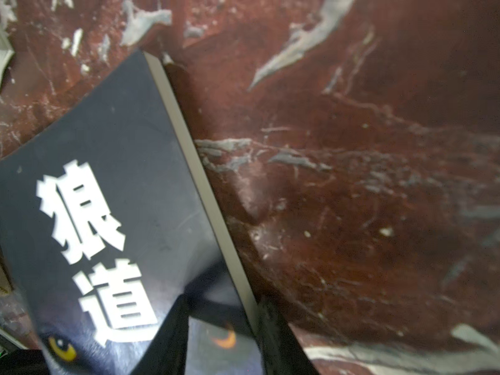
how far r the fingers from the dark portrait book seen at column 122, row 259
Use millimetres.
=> It measures 51 mm.
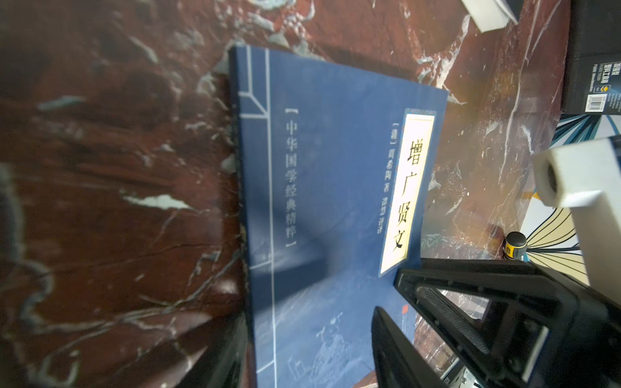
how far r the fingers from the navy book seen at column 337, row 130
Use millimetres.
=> It measures 76 mm.
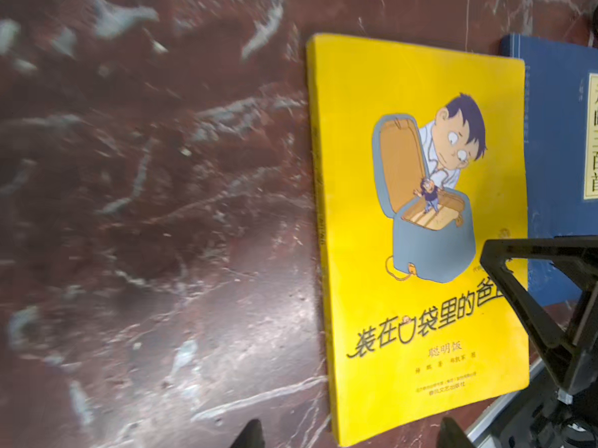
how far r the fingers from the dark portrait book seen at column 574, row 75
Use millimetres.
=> It measures 290 mm.
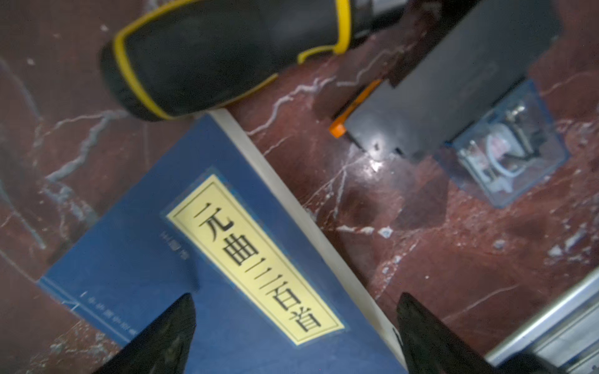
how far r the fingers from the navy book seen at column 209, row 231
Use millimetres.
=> It measures 49 mm.
